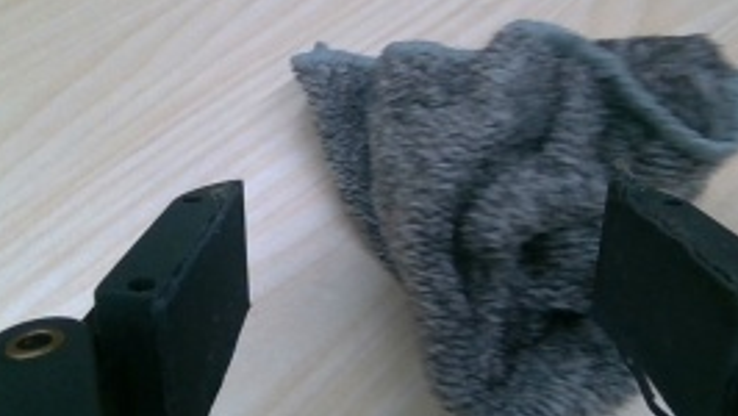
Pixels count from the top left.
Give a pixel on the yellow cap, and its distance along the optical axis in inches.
no yellow cap in this image
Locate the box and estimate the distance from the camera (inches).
not in the image
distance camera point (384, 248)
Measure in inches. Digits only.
7.3
